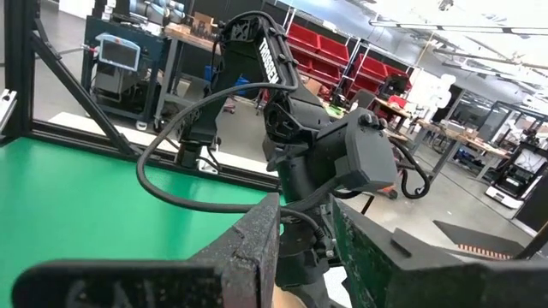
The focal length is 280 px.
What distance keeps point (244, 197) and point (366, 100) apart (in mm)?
3171

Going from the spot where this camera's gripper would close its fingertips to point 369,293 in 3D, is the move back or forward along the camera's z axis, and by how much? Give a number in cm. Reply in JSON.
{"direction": "back", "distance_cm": 3.9}

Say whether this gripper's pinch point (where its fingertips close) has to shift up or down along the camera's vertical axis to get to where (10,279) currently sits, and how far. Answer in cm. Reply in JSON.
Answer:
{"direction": "down", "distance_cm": 13.1}

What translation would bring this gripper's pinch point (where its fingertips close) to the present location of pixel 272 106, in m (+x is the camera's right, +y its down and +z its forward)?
(-0.014, -0.077, 0.227)

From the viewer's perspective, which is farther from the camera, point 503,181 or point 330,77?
point 503,181

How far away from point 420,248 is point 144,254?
0.46 m

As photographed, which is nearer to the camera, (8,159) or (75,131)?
(8,159)

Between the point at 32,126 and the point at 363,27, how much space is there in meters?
4.76

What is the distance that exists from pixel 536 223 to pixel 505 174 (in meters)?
1.10

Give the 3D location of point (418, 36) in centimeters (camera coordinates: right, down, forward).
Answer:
(239.9, -199.5, 459.8)

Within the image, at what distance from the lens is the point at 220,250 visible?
0.203 ft

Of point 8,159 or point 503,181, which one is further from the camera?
point 503,181

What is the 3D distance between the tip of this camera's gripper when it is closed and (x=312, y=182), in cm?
19.7

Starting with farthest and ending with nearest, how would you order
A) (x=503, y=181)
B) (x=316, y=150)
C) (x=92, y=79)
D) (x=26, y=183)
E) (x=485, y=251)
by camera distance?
(x=503, y=181), (x=485, y=251), (x=92, y=79), (x=26, y=183), (x=316, y=150)

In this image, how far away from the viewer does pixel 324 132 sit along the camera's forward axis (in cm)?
29.3

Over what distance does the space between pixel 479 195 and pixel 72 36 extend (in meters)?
6.40

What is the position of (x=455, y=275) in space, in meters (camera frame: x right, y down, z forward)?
(0.027, 0.018, 0.040)

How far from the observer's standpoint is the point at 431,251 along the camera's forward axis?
2.42 inches

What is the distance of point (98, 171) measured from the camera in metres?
0.56

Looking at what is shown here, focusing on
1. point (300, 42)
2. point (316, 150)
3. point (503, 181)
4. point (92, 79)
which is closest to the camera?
point (316, 150)

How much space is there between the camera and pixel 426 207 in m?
3.19

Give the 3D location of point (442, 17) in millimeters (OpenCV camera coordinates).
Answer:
(2487, -2052, 4072)

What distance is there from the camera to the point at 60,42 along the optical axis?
10.936ft

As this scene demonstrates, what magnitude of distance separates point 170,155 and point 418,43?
5133mm

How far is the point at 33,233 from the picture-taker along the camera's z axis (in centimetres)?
39.1

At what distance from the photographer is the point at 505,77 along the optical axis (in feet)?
15.05

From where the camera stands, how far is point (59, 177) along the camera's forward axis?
506 mm
